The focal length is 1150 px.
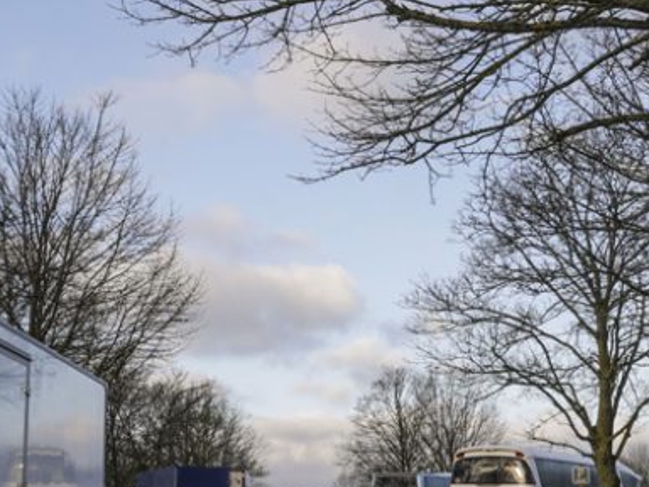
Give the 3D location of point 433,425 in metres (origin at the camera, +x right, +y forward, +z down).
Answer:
(7.47, 79.68, 12.58)

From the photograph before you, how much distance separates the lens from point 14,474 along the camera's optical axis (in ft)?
26.4

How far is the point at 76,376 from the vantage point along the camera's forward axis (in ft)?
32.3

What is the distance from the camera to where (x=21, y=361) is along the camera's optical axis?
327 inches

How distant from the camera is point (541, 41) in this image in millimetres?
8668

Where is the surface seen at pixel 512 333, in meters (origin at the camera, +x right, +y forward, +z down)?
(3.88, 24.06, 1.89)

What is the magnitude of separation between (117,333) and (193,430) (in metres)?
44.9

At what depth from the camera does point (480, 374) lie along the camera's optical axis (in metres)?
25.1

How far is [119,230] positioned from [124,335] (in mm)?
3187

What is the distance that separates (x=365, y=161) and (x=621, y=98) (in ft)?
19.8

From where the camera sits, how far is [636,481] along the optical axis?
126ft

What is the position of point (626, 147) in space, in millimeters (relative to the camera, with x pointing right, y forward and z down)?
(4085, 15998, -1285)

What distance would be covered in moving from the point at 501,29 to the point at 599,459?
18.4m

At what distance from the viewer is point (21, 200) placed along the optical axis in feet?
82.7

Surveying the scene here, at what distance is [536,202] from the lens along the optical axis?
20.7 meters

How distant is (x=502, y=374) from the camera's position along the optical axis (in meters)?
24.9
